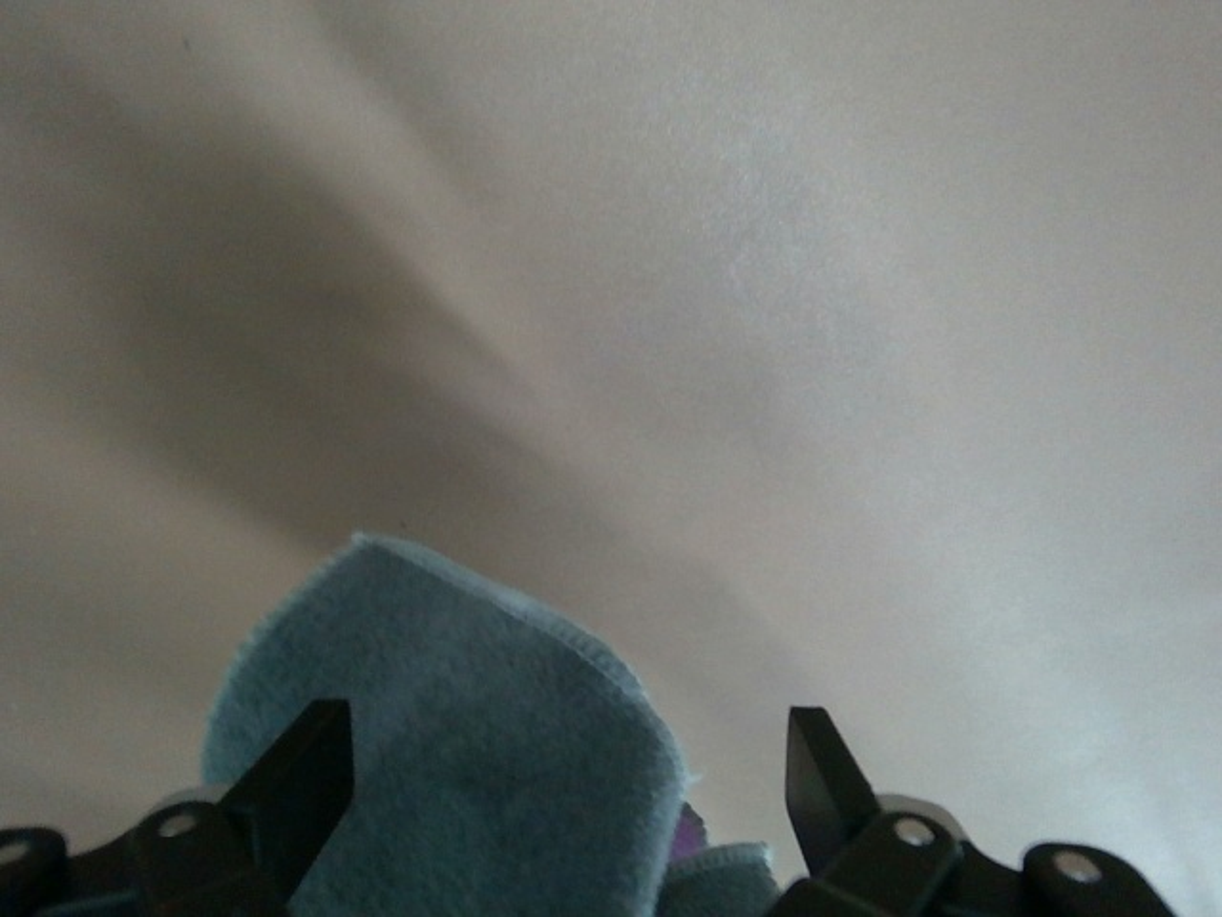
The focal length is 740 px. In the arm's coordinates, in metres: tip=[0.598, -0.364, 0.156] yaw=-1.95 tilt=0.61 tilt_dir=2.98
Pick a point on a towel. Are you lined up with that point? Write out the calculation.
Towel: pixel (459, 736)
Where the gripper would land if it went straight down: (566, 711)
Gap right in the image ≈ -0.025 m
Gap up in the image ≈ -0.005 m
Image right, in the arm's axes = (cos(yaw), sin(yaw)) = (cos(-1.95), sin(-1.95)) = (-0.370, -0.929)
Image up, in the arm's axes = (-sin(yaw), cos(yaw)) = (0.929, -0.370)
Move = gap right × image right + gap up × image up = -0.025 × (-0.370, -0.929) + (-0.005) × (0.929, -0.370) = (0.005, 0.025) m
Goal = tip + move = (0.598, -0.364) + (0.005, 0.025) = (0.603, -0.339) m
Length of the move = √(0.005² + 0.025²) = 0.025 m
Lined up (within 0.02 m)? 0.025 ≥ 0.02, so no
